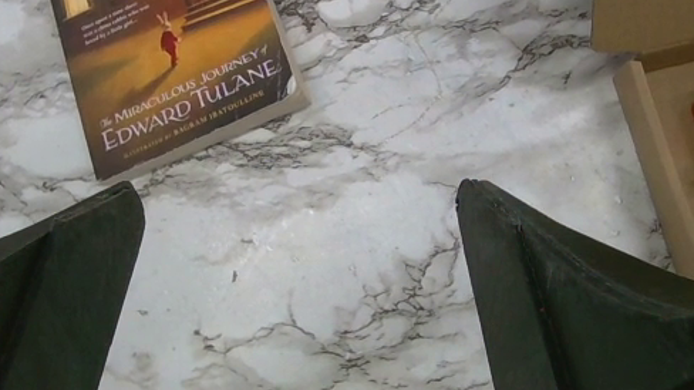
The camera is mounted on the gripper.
**Question:** To put the dark book at the image centre by turning the camera, should the camera turn right or left?
[A] right
[B] left
**Answer:** B

**Question:** Suppose the dark book were carried across to the other side of the gripper. Would the gripper then be to the left of it, as the camera sees it?
[A] no
[B] yes
**Answer:** B

